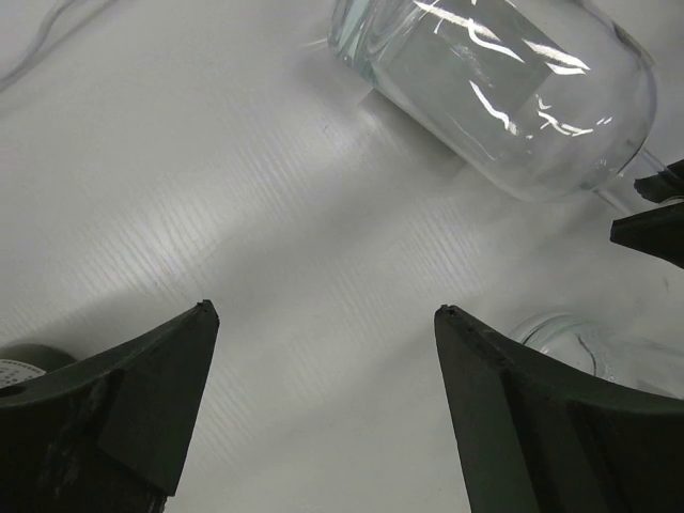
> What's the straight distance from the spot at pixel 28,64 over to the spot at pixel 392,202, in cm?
22.4
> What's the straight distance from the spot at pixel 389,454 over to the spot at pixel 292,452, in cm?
7.0
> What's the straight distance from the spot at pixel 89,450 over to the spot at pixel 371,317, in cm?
21.8
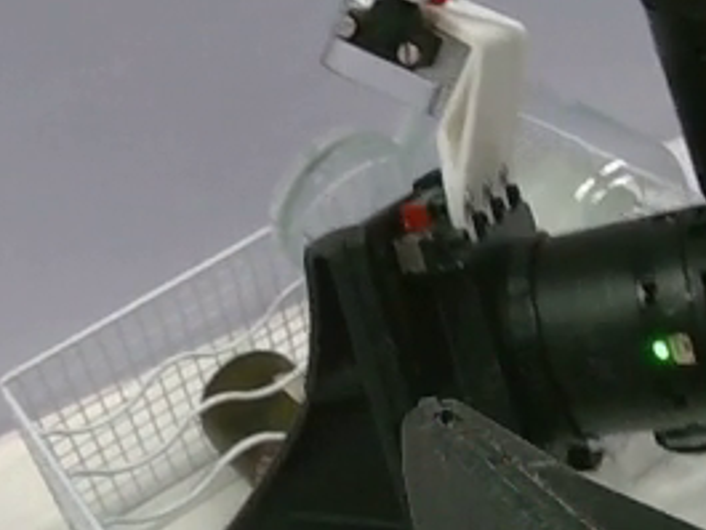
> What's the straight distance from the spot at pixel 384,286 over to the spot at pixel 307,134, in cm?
48.0
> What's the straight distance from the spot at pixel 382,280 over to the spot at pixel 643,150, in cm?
34.5
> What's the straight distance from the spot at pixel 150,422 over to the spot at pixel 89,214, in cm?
14.9
